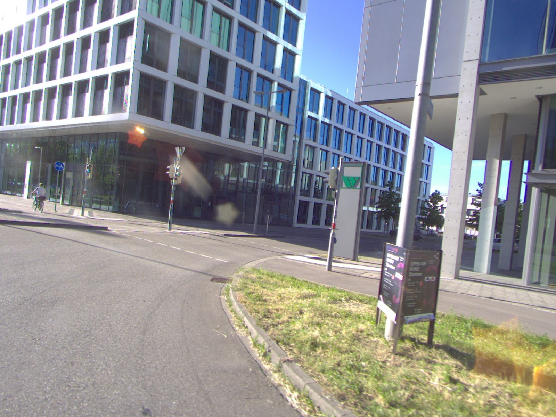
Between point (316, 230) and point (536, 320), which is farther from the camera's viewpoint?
point (316, 230)

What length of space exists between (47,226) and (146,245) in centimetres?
428

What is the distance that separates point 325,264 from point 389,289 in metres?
8.32

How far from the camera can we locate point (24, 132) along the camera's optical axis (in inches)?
1292

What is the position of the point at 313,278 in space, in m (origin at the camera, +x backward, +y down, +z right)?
(-9.38, 1.84, 0.97)

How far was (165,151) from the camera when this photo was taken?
100ft

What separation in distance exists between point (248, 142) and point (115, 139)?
11.2 metres

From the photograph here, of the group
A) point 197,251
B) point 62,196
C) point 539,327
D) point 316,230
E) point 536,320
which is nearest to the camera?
point 539,327

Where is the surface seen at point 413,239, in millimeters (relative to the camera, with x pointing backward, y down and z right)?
(-4325, 378, 1685)

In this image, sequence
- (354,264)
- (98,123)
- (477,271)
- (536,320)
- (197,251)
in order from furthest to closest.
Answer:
1. (98,123)
2. (477,271)
3. (354,264)
4. (197,251)
5. (536,320)

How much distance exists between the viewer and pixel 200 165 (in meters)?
33.1

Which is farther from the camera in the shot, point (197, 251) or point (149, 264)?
point (197, 251)

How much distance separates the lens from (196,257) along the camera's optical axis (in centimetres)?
1051

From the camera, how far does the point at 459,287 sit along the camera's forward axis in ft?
34.8

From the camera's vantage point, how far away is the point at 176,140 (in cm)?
2855

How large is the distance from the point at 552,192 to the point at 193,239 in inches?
544

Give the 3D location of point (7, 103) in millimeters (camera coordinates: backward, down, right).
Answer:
(-34862, -10460, -27996)

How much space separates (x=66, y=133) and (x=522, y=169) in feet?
114

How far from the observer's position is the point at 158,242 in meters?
12.5

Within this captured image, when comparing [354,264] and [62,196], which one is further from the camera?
[62,196]

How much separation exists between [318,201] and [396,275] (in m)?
41.4

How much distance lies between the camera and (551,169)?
12.8 m

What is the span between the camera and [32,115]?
32.1 meters
